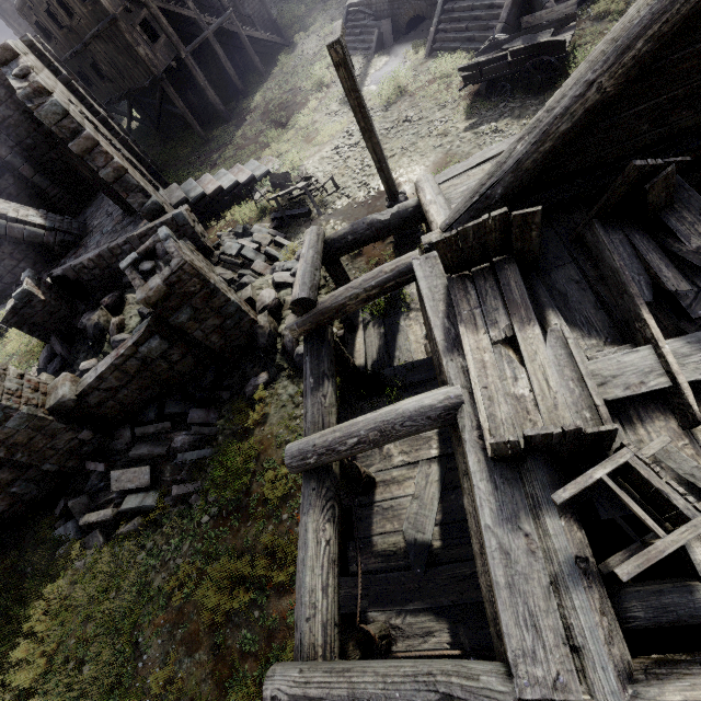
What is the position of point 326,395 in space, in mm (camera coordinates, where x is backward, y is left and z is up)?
(-5312, 357, -689)

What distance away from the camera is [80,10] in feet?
62.6

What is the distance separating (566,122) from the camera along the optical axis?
3422 mm

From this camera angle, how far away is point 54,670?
6.61 m

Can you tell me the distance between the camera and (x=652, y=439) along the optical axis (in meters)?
2.81

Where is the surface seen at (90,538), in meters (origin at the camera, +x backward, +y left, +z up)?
(-8.01, 5.94, -4.29)

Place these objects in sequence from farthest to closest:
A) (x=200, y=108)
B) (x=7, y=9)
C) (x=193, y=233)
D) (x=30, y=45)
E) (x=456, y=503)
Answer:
(x=7, y=9)
(x=200, y=108)
(x=30, y=45)
(x=193, y=233)
(x=456, y=503)

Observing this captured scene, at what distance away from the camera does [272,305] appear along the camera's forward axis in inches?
380

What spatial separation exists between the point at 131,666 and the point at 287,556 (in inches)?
131

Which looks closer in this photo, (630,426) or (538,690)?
(538,690)

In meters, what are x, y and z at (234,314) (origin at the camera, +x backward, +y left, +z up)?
(-8.70, 2.87, 0.88)

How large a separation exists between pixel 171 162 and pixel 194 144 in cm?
195

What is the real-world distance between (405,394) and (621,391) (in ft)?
14.6

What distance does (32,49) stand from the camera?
13.7 meters

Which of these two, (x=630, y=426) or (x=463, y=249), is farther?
(x=463, y=249)

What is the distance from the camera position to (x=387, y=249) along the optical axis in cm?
1027

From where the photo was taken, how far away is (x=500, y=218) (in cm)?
353

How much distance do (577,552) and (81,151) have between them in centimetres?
1506

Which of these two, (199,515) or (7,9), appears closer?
(199,515)

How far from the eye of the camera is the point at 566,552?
250 cm

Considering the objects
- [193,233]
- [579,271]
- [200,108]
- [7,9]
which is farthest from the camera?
[7,9]

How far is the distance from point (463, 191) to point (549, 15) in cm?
1045

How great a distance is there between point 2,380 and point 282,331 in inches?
238
